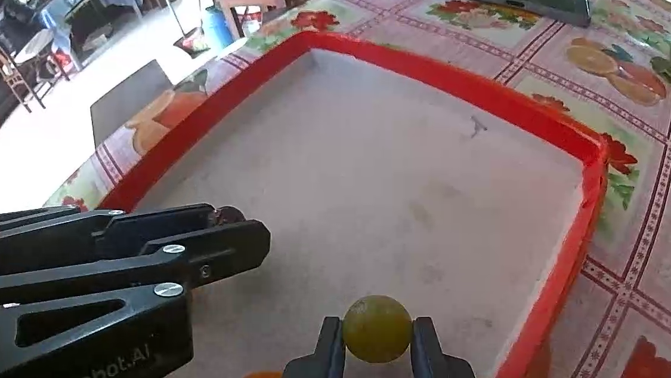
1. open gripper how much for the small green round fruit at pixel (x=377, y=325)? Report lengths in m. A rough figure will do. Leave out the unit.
0.02
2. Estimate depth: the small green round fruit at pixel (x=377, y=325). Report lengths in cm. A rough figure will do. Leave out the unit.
11
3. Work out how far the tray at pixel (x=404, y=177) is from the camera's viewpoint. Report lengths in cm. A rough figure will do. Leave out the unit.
18
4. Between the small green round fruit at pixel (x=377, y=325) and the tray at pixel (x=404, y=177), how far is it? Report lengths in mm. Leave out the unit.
86
